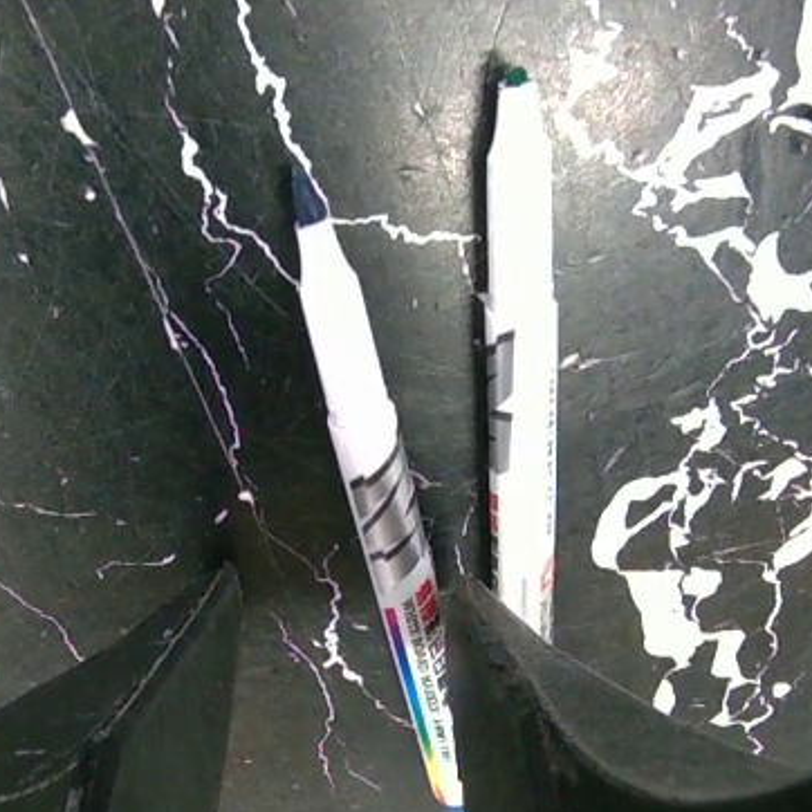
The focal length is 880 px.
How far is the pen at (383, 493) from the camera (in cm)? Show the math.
Physical size ≈ 1.0 cm
Opposite edges: (348, 502), (413, 486)
Apparent size = √((413 - 348)² + (502 - 486)²) = 67 px
Distance = focal length × physical size / apparent size = 880 × 1.0 / 67 = 13.1 cm
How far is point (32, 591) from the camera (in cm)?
14.4
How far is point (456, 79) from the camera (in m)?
0.109
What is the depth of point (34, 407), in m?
0.125
